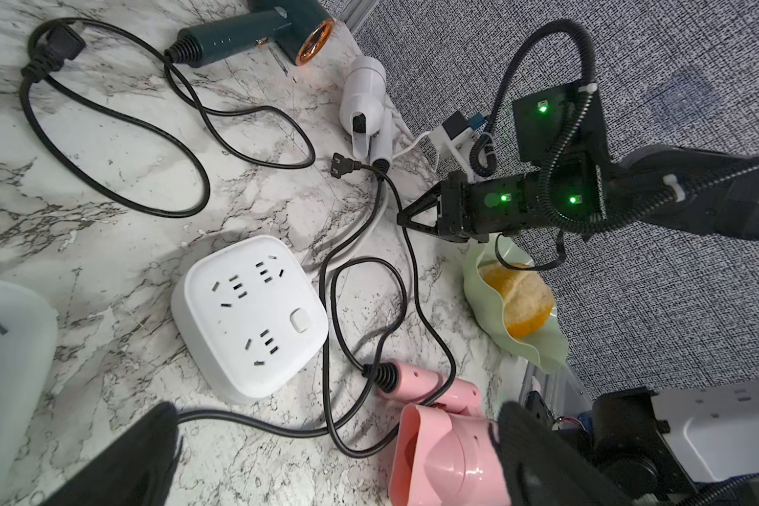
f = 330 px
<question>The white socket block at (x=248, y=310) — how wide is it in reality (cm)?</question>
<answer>about 9.7 cm</answer>
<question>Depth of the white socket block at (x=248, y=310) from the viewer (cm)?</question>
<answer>about 22.1 cm</answer>
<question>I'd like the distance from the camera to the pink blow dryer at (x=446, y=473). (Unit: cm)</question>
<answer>about 24.7 cm</answer>
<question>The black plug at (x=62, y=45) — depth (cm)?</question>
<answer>about 23.2 cm</answer>
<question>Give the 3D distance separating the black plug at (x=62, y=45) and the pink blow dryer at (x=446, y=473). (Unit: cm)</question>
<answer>about 40.4 cm</answer>
